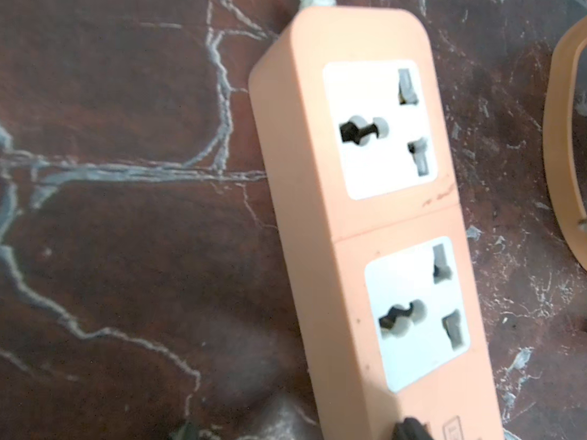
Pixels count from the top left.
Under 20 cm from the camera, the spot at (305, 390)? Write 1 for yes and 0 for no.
1
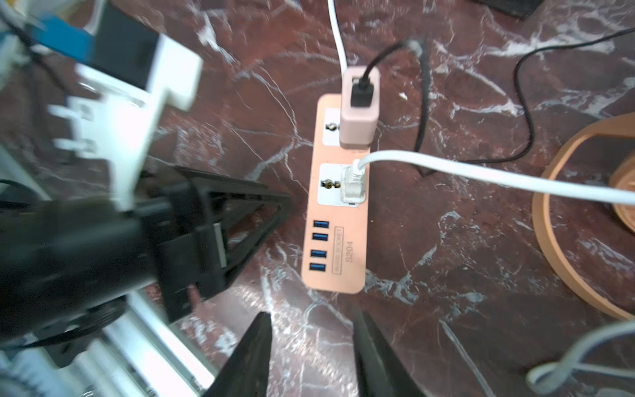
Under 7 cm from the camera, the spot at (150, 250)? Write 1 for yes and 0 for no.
0
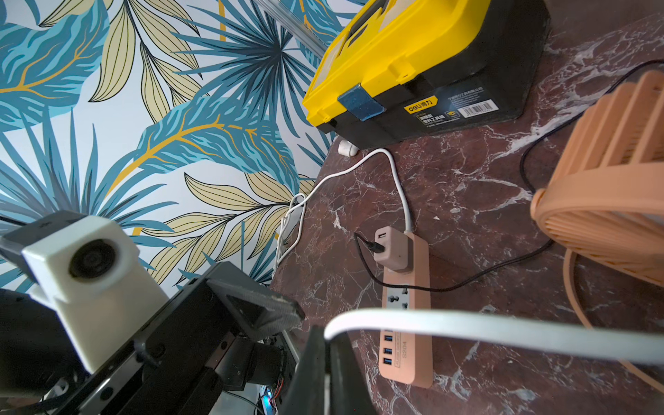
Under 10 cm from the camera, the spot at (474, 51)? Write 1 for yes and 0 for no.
0
